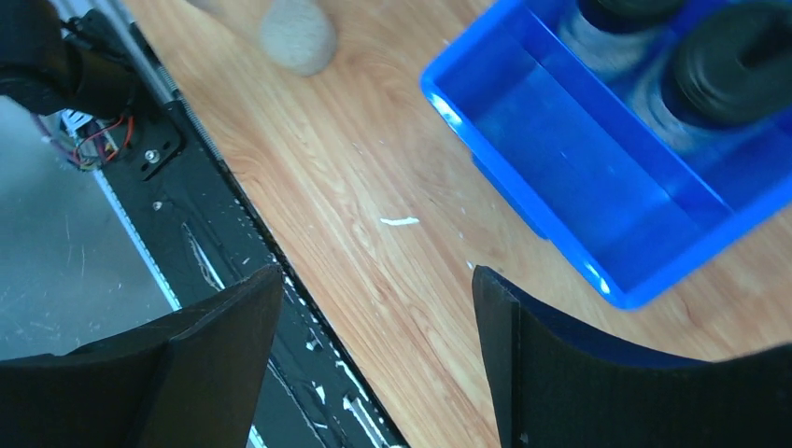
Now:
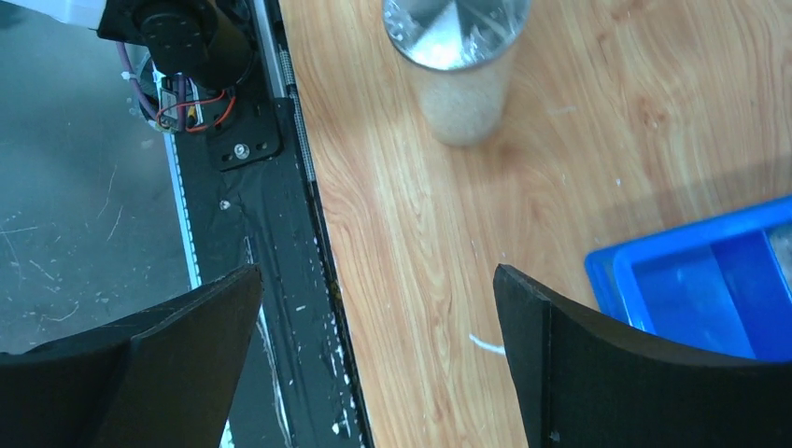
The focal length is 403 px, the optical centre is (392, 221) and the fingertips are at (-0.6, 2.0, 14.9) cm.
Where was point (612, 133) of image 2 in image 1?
[425, 6]
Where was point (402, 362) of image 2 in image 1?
[338, 267]
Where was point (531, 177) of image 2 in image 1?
[378, 71]
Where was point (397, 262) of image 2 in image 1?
[303, 188]
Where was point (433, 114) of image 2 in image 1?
[276, 53]
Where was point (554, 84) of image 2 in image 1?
out of view
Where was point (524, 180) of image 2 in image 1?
[374, 76]
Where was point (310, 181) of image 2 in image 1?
[218, 158]
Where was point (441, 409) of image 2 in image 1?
[383, 290]
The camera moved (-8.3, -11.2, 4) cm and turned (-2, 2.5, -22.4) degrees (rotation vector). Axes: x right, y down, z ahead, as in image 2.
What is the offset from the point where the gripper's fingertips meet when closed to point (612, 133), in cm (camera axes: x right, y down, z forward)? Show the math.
Match in image 1: (425, 6)
Lens distortion: small
Corrected for the turn = (425, 6) rotated by (2, -2.5, 22.4) degrees = (491, 16)
Parallax in x = 491 − 612 = -121 px
Pixels from centre = 491 − 392 = 99 px
Depth = (focal length × move right − pixels from centre × move ahead) ÷ parallax = (403 × (-8.3) − 99 × 4) ÷ (-121) = (-3344.9 − 396) ÷ (-121) = -3740.9 ÷ (-121) = 30.9 cm
Right of the camera ≈ 17.0 cm
Down from the camera ≈ -6.9 cm
Offset = (right, down, depth) − fingertips = (17.0, -6.9, 30.9) − (-0.6, 2.0, 14.9) = (17.6, -8.9, 16.0) cm
Is that point where the fingertips would close? no
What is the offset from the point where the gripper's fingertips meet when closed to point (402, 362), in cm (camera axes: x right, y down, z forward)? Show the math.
Match in image 1: (338, 267)
Lens distortion: small
Corrected for the turn = (338, 267) rotated by (2, -2.5, 22.4) degrees = (310, 226)
Parallax in y = 226 − 362 = -136 px
Pixels from centre = 226 − 221 = 5 px
Depth = (focal length × move down − pixels from centre × move ahead) ÷ parallax = (403 × (-11.2) − 5 × 4) ÷ (-136) = (-4513.6 − 20) ÷ (-136) = -4533.6 ÷ (-136) = 33.3 cm
Right of the camera = (x − centre x) × depth ÷ focal length = (402 − 392) × 33.3 ÷ 403 = 0.8 cm
Down from the camera = (y − centre y) × depth ÷ focal length = (362 − 221) × 33.3 ÷ 403 = 11.7 cm
Offset = (right, down, depth) − fingertips = (0.8, 11.7, 33.3) − (-0.6, 2.0, 14.9) = (1.4, 9.7, 18.4) cm
Is that point where the fingertips would close? no
